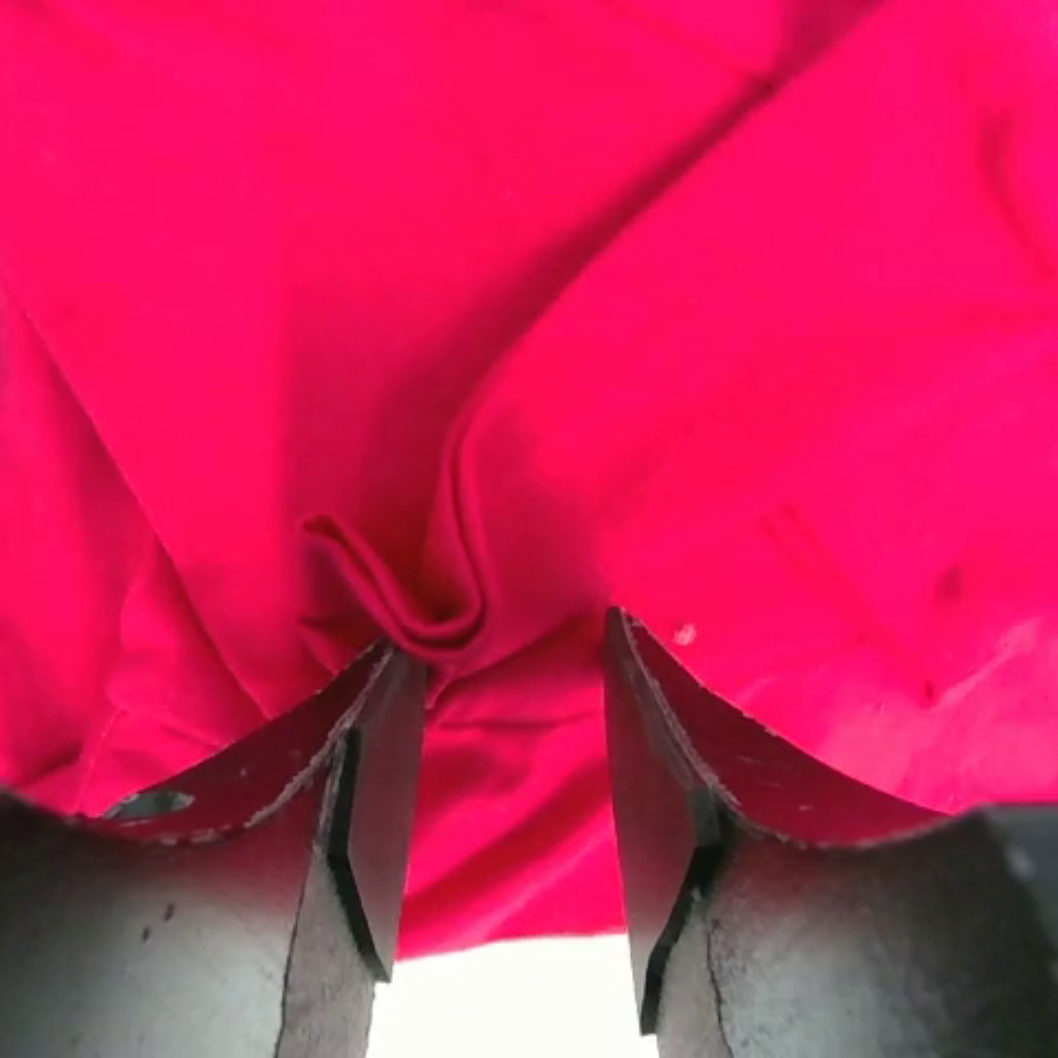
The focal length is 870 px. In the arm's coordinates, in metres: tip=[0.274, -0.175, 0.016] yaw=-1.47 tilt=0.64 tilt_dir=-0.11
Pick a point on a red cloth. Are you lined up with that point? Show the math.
Red cloth: at (768, 325)
Spot straight below the gripper: (509, 640)
Offset right in the image ≈ 0.040 m
Offset up in the image ≈ 0.052 m
Image right, in the arm's axes = (cos(yaw), sin(yaw)) = (cos(-1.47), sin(-1.47)) = (0.101, -0.995)
Image up, in the arm's axes = (-sin(yaw), cos(yaw)) = (0.995, 0.101)
Move = offset right × image right + offset up × image up = 0.040 × (0.101, -0.995) + 0.052 × (0.995, 0.101) = (0.056, -0.035) m
New position = tip + move = (0.274, -0.175) + (0.056, -0.035) = (0.330, -0.210) m
Length of the move = √(0.056² + (-0.035)²) = 0.066 m
Lined up (within 0.02 m)? 0.066 ≥ 0.02, so no
